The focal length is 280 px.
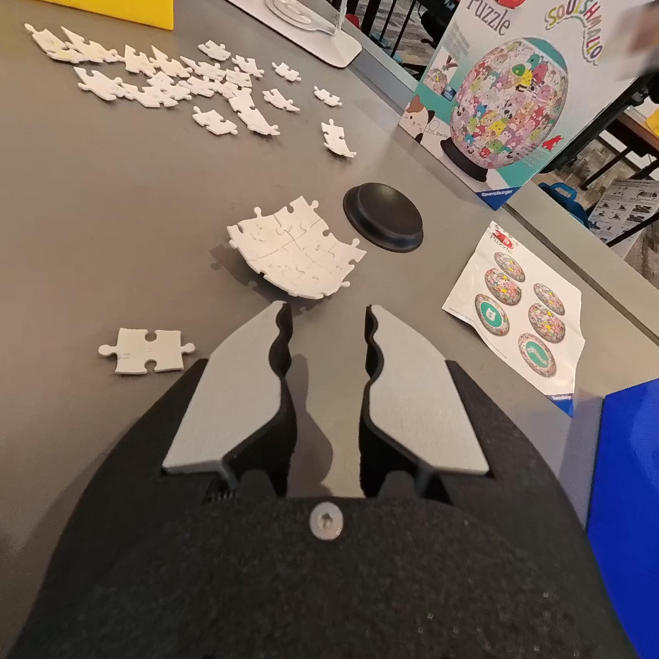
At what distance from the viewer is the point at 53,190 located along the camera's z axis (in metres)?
0.17

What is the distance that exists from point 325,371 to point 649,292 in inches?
23.28

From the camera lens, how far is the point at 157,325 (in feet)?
0.52

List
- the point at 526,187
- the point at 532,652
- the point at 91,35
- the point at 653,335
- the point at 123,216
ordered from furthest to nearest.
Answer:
the point at 526,187, the point at 653,335, the point at 91,35, the point at 123,216, the point at 532,652

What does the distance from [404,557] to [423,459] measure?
22 mm

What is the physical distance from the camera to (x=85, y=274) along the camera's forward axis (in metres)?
0.16

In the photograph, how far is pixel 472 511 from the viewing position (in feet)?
0.18

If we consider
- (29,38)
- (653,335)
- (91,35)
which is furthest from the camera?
(653,335)

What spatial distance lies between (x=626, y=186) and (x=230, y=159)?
2.46 meters

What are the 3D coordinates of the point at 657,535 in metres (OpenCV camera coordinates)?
(0.189, 0.119, 0.160)

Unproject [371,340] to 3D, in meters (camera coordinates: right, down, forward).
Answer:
(0.015, 0.004, 0.101)

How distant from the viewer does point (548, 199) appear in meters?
0.48

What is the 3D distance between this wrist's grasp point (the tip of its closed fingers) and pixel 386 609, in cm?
11.5

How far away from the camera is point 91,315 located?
147 mm

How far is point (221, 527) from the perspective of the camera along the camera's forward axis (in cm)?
4.8

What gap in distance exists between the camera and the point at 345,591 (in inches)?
1.63

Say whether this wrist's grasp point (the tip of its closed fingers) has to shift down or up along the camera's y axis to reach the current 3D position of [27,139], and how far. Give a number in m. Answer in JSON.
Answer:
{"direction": "up", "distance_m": 0.114}

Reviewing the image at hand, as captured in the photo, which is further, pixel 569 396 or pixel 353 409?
pixel 569 396

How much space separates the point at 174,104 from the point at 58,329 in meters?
0.23

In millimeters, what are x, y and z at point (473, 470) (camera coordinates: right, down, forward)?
(32, 31, 61)

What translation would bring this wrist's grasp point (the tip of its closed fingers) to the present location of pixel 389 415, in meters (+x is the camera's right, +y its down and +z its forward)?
(0.016, 0.033, -0.070)

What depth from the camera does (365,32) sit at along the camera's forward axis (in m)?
2.19

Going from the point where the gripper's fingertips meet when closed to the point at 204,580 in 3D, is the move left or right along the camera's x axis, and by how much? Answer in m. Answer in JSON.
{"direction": "left", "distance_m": 0.018}

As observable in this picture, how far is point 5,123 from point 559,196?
2.43m

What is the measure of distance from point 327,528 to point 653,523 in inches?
9.33

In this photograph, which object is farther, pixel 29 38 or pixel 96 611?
pixel 29 38
